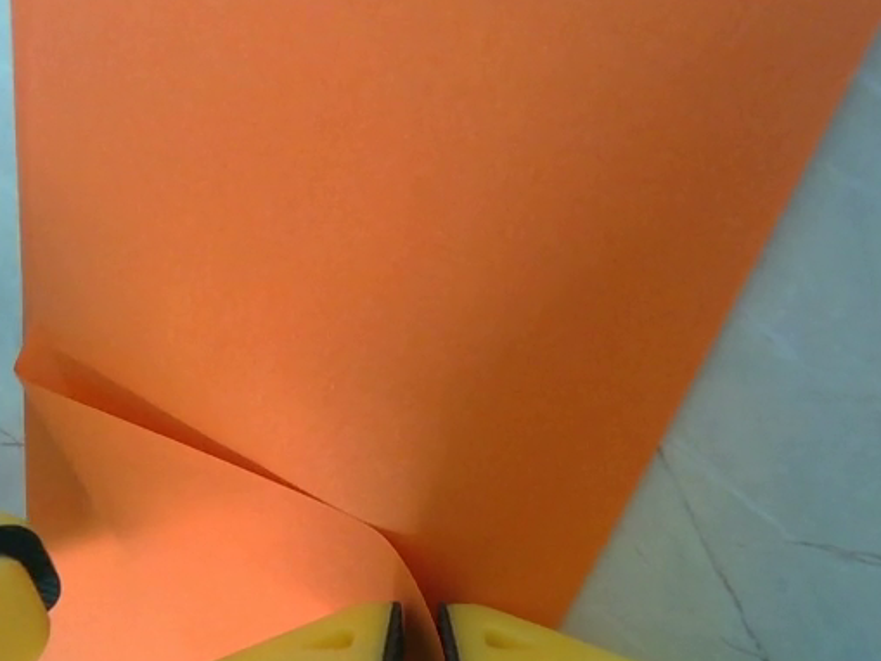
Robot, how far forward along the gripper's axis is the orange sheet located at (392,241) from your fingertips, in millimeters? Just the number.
8
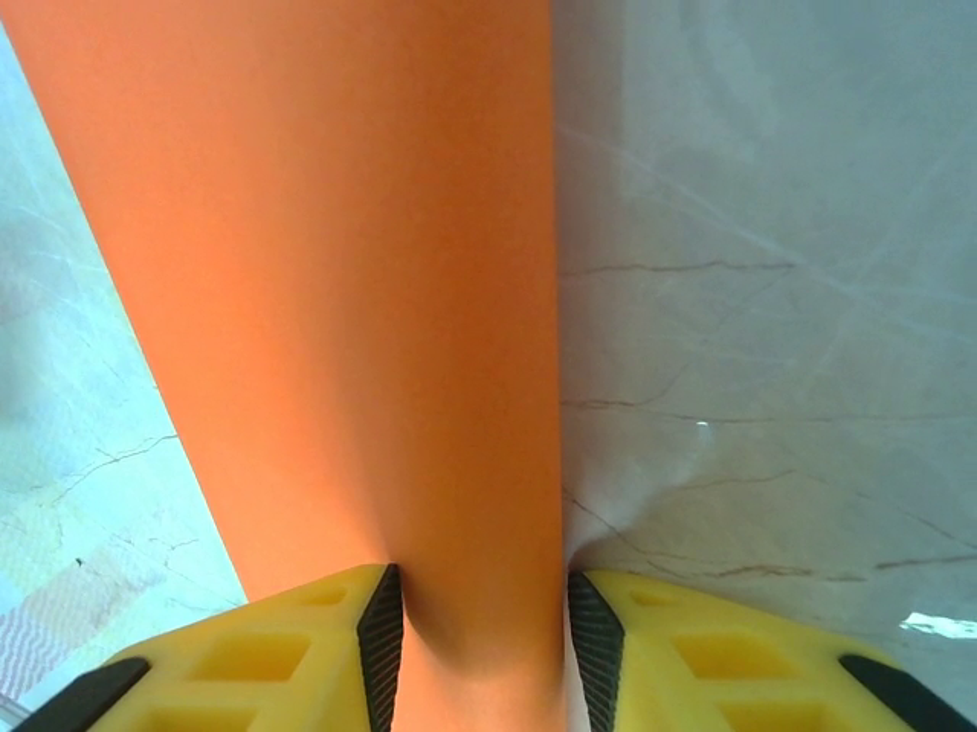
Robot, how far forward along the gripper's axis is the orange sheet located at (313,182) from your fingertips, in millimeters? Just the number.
7
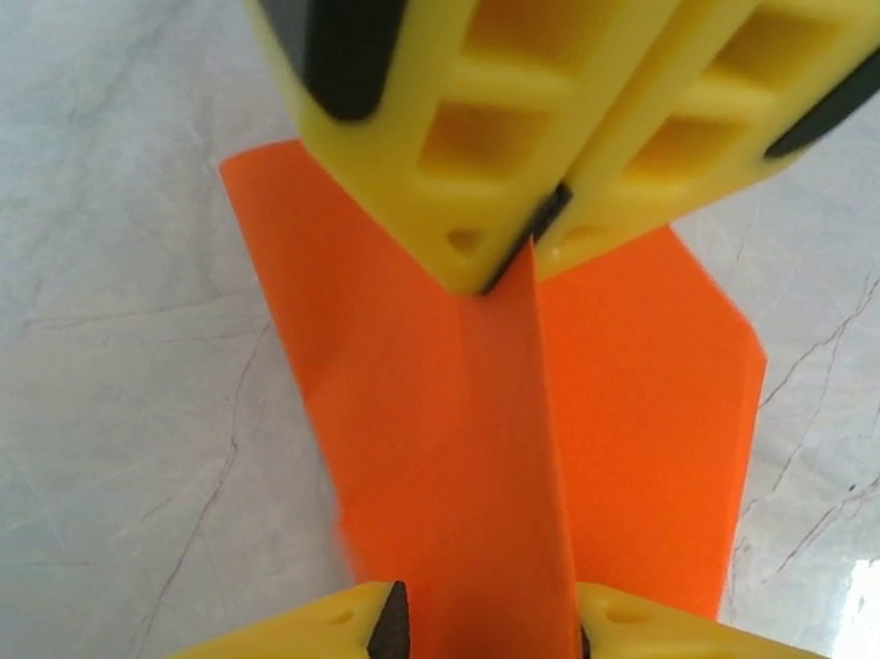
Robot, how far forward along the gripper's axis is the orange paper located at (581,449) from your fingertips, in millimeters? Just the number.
38
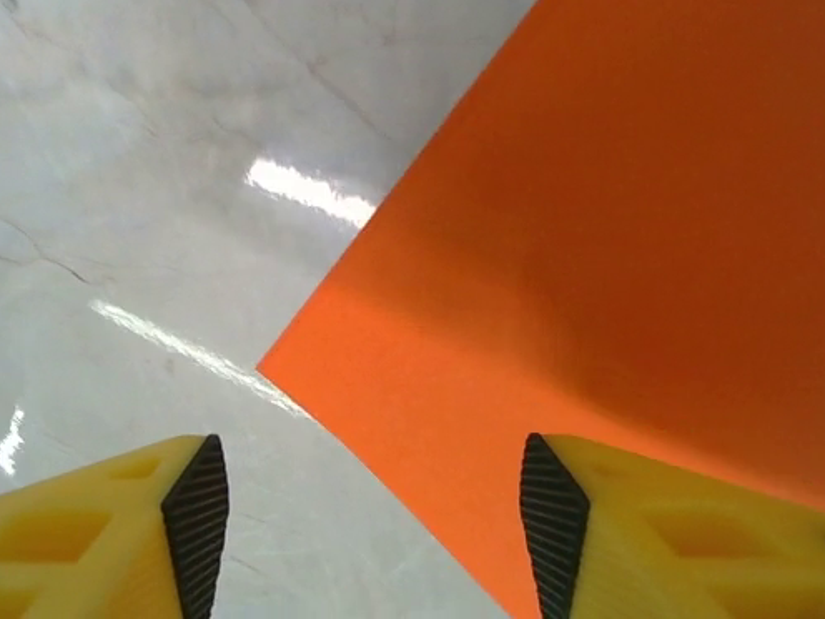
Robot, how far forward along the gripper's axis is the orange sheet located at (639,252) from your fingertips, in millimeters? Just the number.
16
